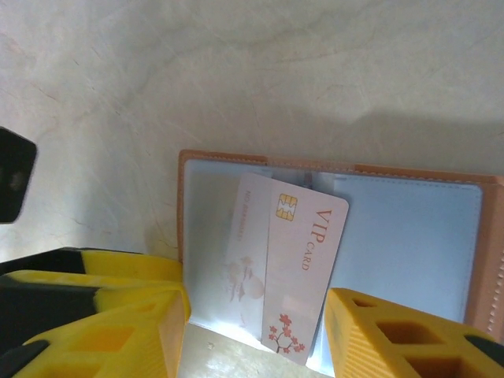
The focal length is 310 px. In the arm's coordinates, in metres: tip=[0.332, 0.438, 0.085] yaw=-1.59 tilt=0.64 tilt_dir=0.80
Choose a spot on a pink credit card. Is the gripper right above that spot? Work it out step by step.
Pink credit card: pixel (291, 261)
Going straight down, the gripper lands at: (310, 262)
Gap right in the picture ≈ -0.009 m
Gap up in the picture ≈ 0.000 m
Picture right, in the arm's axes = (cos(yaw), sin(yaw)) = (cos(-1.59), sin(-1.59)) = (-0.019, -1.000)
Picture up, in the arm's axes = (-sin(yaw), cos(yaw)) = (1.000, -0.019)
Move = gap right × picture right + gap up × picture up = -0.009 × (-0.019, -1.000) + 0.000 × (1.000, -0.019) = (0.000, 0.009) m
New position = tip + move = (0.332, 0.438) + (0.000, 0.009) = (0.332, 0.447) m
Distance to move = √(0.000² + 0.009²) = 0.009 m
Lined up (within 0.02 m)? 0.009 < 0.02, so yes
